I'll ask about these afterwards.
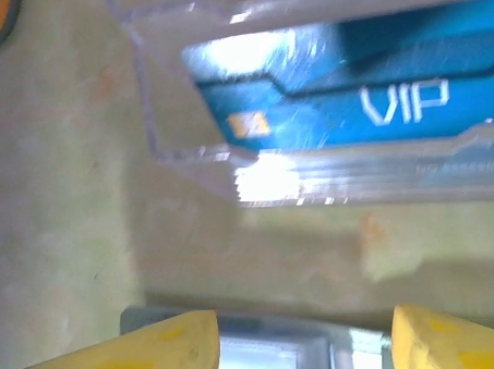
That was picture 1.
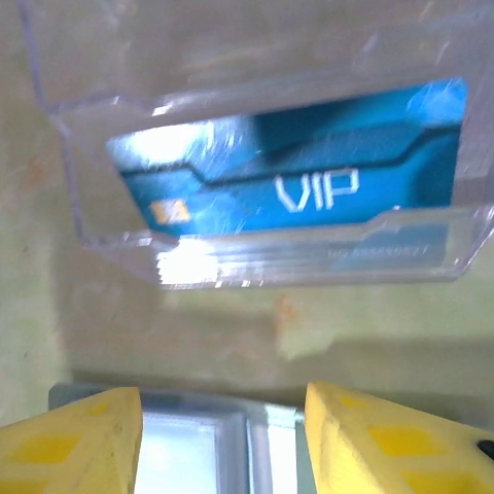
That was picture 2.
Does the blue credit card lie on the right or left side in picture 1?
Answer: Right.
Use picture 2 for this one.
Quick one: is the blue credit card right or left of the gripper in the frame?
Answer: Right.
